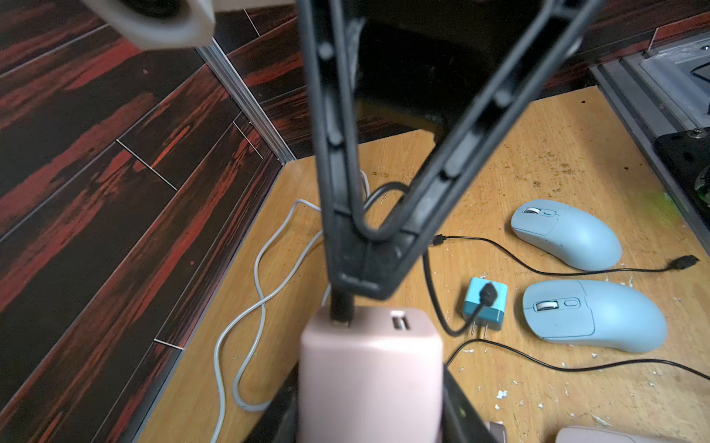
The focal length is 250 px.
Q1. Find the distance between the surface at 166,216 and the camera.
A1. Approximately 446 mm.

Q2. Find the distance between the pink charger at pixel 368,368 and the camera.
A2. Approximately 67 mm.

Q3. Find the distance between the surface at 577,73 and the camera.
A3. Approximately 462 mm.

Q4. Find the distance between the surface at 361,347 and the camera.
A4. Approximately 67 mm.

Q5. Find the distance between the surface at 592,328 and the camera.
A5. Approximately 223 mm.

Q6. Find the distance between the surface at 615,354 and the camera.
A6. Approximately 231 mm.

